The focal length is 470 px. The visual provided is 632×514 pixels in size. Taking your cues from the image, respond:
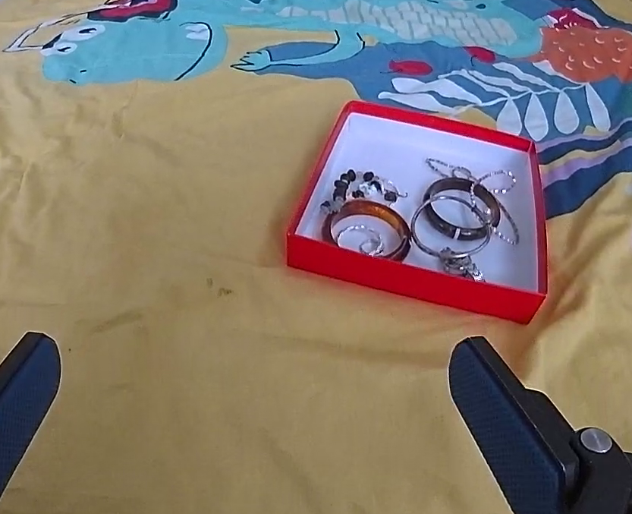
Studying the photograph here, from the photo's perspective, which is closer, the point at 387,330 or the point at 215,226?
the point at 387,330

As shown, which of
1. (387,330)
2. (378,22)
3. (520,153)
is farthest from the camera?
(378,22)

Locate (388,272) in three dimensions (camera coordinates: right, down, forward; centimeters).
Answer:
(5.3, 1.1, 33.9)

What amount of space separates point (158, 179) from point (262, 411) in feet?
0.857

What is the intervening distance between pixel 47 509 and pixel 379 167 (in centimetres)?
40.4

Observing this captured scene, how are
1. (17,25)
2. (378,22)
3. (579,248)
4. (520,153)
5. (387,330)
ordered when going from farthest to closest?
(17,25), (378,22), (520,153), (579,248), (387,330)

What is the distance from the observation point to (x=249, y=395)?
28.6 centimetres

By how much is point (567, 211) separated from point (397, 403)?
0.272 metres

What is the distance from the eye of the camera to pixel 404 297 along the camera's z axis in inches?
13.78

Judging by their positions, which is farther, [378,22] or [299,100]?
[378,22]

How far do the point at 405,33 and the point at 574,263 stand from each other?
0.511 m

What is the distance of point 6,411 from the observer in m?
0.075

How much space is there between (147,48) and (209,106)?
24.5 cm

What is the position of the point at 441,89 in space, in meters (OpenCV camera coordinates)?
(0.165, -0.208, 0.556)

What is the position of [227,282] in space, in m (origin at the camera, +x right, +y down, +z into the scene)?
(-0.066, 0.019, 0.349)

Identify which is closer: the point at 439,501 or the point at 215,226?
the point at 439,501

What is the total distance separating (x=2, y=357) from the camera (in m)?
0.278

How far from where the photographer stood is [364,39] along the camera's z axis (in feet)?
2.234

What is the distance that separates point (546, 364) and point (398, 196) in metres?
0.207

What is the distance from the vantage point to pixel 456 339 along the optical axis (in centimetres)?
32.5

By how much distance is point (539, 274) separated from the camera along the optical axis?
34.2 centimetres

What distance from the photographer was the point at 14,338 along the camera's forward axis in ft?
0.952

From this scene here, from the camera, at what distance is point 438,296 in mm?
341
